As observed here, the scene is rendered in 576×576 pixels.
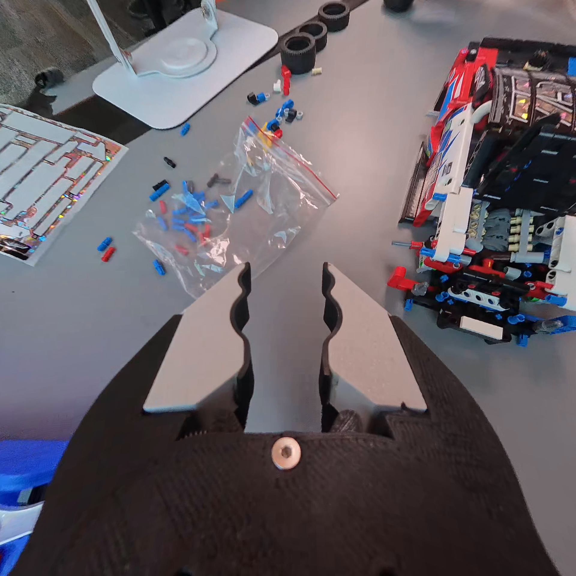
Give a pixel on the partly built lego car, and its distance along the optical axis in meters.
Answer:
[486, 174], 0.172 meters

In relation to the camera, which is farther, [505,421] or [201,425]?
[505,421]

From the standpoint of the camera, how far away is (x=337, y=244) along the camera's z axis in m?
0.219

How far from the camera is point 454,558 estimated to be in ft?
0.125

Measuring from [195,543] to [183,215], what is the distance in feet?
0.817

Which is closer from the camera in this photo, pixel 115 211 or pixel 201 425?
pixel 201 425

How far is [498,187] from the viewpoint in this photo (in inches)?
6.37

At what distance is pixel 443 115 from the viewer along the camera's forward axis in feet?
0.702

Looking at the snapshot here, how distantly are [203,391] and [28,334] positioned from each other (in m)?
0.249

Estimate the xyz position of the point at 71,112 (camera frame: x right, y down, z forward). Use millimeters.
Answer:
(-280, -227, 312)

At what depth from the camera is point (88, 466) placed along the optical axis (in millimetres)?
51

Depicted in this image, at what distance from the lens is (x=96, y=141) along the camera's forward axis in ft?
0.905

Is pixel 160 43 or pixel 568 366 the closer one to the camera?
pixel 568 366

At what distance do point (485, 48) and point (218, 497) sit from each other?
371 millimetres

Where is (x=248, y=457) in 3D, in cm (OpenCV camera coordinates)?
(-0.8, 3.5, 4.9)

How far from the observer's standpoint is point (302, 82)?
299mm

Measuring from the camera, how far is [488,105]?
182 millimetres

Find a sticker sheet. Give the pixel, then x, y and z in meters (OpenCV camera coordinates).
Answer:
(40, 177), at (-0.259, -0.115, 0.253)

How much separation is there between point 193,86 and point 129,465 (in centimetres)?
39.7
